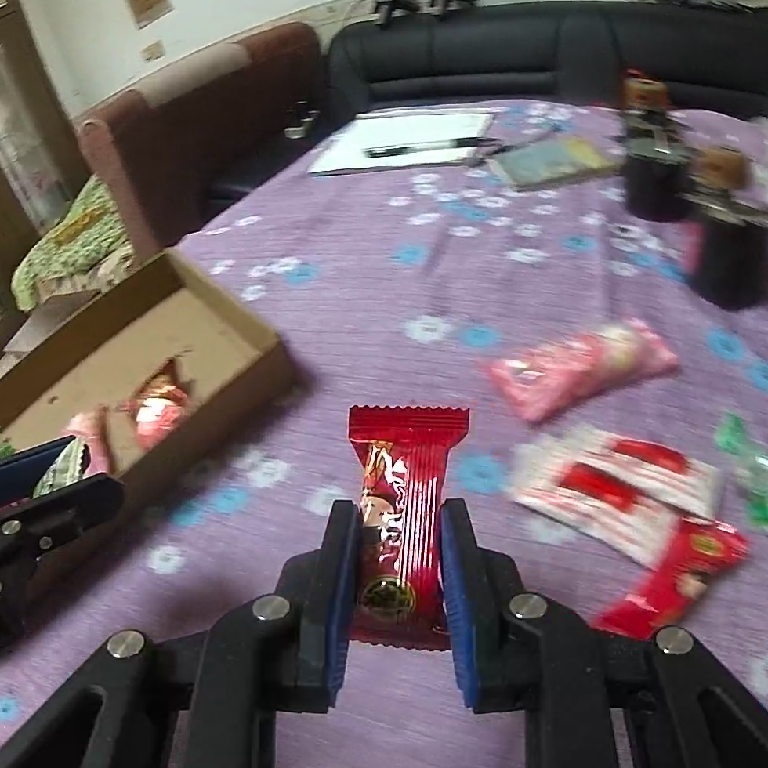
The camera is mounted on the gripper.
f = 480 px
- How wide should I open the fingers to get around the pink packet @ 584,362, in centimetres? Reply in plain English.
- The real-world width of the pink packet @ 584,362 is close to 3 cm.
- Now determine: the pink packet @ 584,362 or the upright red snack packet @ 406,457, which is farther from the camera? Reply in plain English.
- Of the pink packet @ 584,362 and the upright red snack packet @ 406,457, the camera is farther from the pink packet.
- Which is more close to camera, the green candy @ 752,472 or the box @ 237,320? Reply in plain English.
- In the depth comparison of the green candy @ 752,472 and the box @ 237,320, the closer one is the green candy.
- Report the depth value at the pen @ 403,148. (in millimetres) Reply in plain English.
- The z-distance from the camera to the pen @ 403,148 is 508 mm.
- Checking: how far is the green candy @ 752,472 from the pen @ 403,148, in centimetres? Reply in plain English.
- The pen @ 403,148 lies at a distance from the green candy @ 752,472 of about 49 cm.
